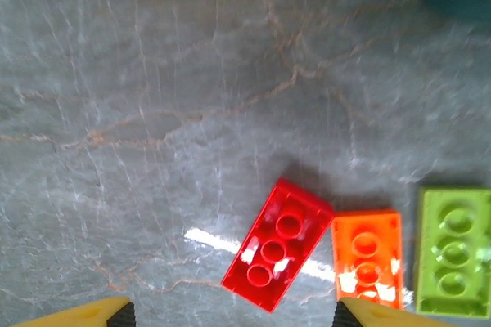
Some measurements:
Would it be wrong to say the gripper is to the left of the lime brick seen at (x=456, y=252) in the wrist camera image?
no
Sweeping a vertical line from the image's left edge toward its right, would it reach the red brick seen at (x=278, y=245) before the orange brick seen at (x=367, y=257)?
yes
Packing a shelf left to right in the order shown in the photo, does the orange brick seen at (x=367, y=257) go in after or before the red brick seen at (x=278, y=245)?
after
